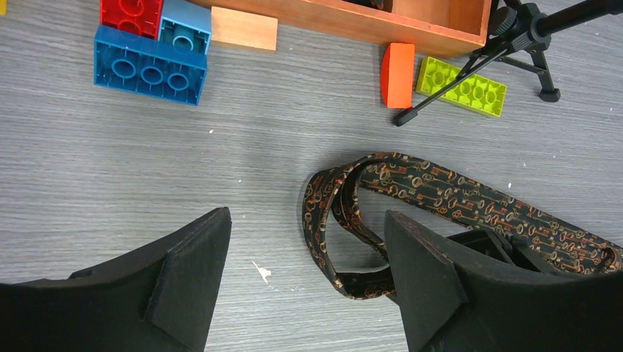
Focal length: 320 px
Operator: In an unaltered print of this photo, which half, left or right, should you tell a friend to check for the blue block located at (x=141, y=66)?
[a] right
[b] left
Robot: b
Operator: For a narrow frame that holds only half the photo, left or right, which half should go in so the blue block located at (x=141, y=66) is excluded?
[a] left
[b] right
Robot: b
